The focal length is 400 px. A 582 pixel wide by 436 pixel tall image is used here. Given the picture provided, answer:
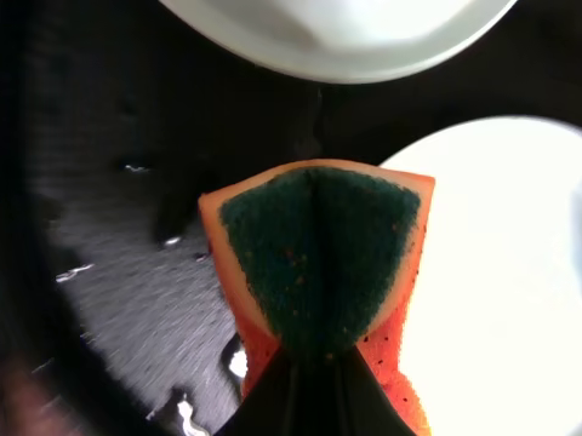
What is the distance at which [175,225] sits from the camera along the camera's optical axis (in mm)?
161

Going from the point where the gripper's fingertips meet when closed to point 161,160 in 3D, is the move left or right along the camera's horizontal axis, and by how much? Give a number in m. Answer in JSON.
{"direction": "left", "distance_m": 0.056}

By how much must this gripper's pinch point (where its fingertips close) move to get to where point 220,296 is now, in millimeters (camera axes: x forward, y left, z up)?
(70, 34, 1)

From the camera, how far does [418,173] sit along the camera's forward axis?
0.171m

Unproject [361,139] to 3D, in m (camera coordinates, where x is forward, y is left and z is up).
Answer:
(0.168, -0.031, 0.034)

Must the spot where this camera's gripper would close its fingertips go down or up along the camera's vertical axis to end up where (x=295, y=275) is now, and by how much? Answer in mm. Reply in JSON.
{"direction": "up", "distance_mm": 22}

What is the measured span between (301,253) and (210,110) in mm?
96

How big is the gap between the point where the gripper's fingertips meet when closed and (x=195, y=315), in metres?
0.083

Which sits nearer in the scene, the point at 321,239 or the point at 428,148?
the point at 321,239

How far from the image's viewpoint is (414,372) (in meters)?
0.183

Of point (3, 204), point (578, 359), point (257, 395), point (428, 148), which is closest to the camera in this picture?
point (257, 395)

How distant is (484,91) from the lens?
175 mm

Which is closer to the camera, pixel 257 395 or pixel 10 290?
pixel 257 395

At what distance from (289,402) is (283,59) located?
0.126 metres

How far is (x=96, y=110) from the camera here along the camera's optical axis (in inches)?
6.02

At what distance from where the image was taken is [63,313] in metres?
0.157

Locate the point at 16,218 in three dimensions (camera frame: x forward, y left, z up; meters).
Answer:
(0.150, 0.100, 0.000)

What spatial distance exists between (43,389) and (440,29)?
215 millimetres

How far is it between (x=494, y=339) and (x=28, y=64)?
229mm

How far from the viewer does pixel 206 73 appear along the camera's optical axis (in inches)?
6.15

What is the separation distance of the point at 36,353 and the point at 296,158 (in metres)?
0.125

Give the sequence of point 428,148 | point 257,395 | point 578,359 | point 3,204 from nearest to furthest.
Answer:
1. point 257,395
2. point 3,204
3. point 428,148
4. point 578,359

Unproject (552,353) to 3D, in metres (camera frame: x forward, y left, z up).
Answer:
(0.192, -0.134, -0.070)

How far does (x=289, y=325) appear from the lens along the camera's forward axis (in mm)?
79

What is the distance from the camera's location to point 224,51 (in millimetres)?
156
